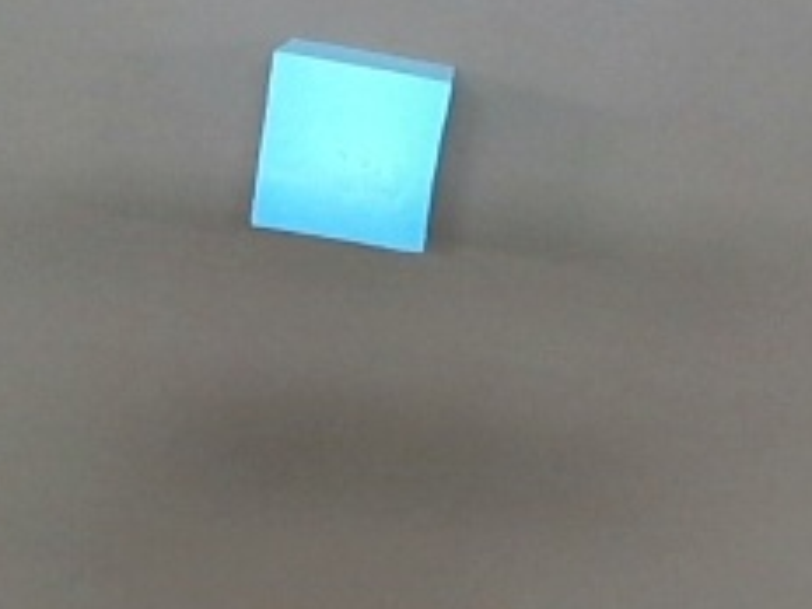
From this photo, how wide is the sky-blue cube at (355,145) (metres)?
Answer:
0.060 m
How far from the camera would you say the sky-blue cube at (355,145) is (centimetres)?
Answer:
45.6 cm
